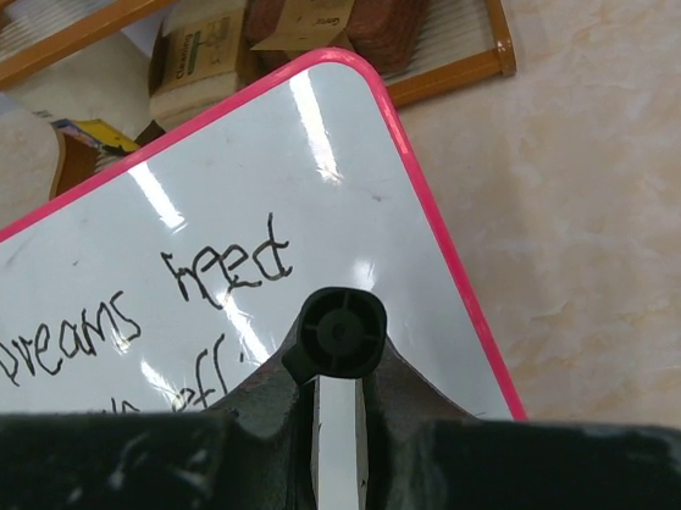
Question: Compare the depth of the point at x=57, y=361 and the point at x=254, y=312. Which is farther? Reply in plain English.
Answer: the point at x=57, y=361

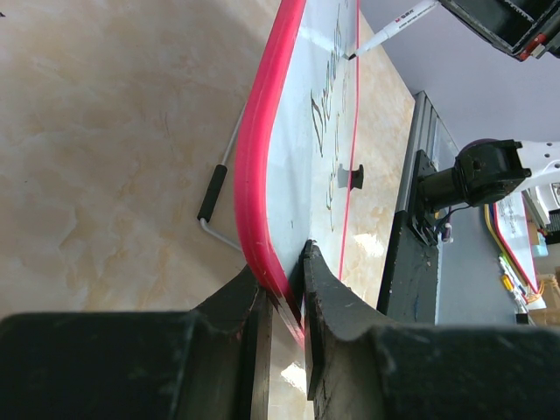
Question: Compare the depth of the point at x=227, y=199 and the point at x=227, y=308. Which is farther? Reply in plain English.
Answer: the point at x=227, y=199

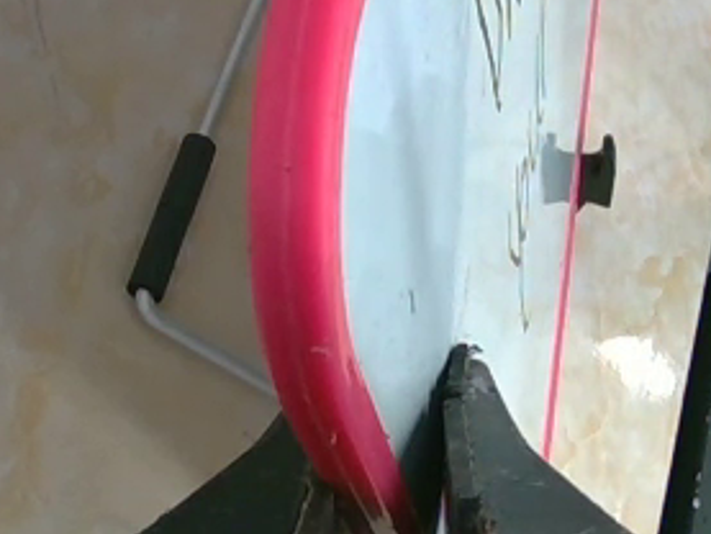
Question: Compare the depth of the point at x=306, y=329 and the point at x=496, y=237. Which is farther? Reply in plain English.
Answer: the point at x=496, y=237

